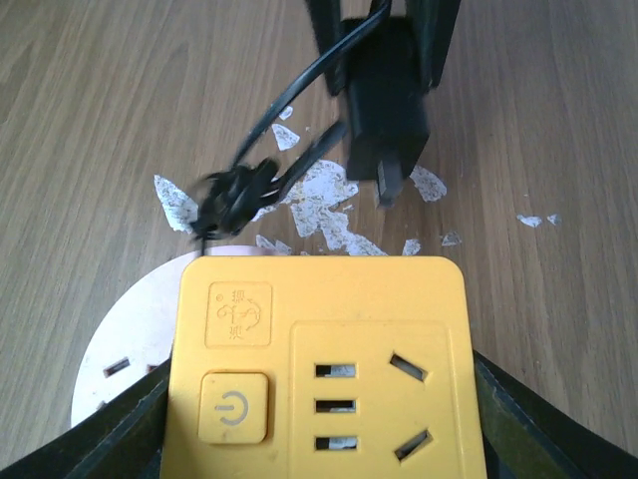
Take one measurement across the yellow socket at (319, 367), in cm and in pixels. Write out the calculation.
True span ~ 5.8 cm
Opposite edges: (171, 367), (473, 367)
Span in pixels = 473 - 171 = 302 px
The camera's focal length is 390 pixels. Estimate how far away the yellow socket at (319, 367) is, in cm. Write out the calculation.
Depth = focal length * true span / span in pixels = 390 * 5.8 / 302 = 7.5 cm
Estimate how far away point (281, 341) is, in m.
0.076
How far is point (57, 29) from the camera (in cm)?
23.2
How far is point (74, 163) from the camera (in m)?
0.197
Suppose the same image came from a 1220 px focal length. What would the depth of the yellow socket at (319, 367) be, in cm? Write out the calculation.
Depth = focal length * true span / span in pixels = 1220 * 5.8 / 302 = 23.4 cm
